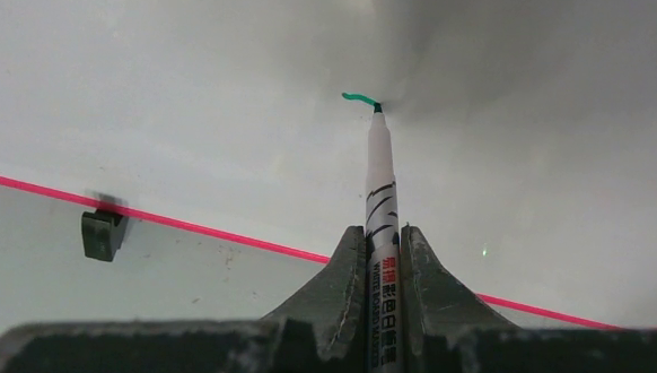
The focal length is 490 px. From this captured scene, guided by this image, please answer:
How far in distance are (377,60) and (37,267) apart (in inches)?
8.43

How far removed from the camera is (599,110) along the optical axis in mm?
166

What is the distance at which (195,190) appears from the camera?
0.754 feet

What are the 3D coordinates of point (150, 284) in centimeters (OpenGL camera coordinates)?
(-9.5, -5.3, -27.6)

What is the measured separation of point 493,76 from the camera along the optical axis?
0.537ft

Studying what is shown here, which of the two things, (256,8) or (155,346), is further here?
(256,8)

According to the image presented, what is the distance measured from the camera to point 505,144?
184mm

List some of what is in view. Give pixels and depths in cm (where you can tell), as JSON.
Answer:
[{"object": "short teal stroke", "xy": [358, 97], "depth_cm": 17.9}, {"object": "whiteboard", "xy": [584, 78], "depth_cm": 15.8}, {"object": "white marker", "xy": [380, 191]}]

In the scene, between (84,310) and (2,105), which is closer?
(2,105)

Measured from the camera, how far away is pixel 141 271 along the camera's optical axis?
27.5 centimetres

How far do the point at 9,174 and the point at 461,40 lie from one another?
21.0 centimetres

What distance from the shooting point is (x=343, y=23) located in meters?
0.159

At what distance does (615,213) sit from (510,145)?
6.5 cm

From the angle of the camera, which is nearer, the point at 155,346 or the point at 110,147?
the point at 155,346

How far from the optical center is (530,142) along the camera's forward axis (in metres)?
0.182

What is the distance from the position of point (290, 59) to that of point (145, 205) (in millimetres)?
116

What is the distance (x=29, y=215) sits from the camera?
10.56 inches

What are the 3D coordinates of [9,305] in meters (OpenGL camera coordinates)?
(-0.163, -0.061, -0.272)
